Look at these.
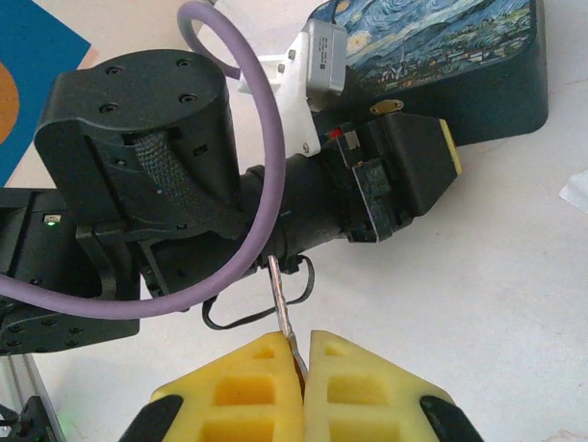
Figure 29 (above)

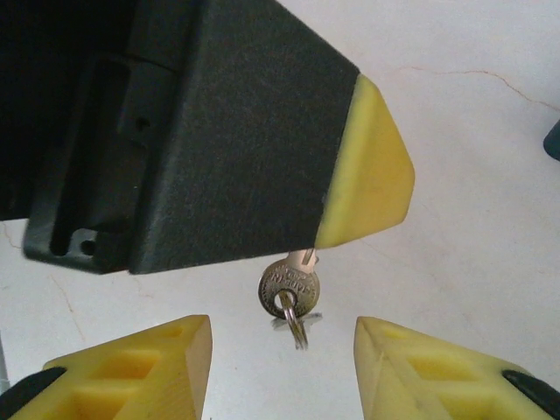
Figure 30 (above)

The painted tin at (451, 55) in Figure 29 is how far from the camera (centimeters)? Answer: 21.9 cm
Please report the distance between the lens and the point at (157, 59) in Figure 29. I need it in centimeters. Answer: 14.9 cm
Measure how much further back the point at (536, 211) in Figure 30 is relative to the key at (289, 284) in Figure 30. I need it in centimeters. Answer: 10.6 cm
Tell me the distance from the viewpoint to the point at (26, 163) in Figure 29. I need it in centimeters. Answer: 62.1 cm
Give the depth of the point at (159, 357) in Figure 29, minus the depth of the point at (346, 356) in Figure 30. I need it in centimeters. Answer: 19.1 cm
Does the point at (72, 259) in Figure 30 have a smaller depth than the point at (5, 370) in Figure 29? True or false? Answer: true
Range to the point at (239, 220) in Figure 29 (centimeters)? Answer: 16.2 cm
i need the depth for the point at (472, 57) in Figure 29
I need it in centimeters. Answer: 20.9 cm
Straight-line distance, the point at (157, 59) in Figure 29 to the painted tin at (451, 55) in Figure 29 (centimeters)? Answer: 16.6 cm
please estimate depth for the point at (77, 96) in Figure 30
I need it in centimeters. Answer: 6.0 cm
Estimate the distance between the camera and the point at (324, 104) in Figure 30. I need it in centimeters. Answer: 6.4 cm
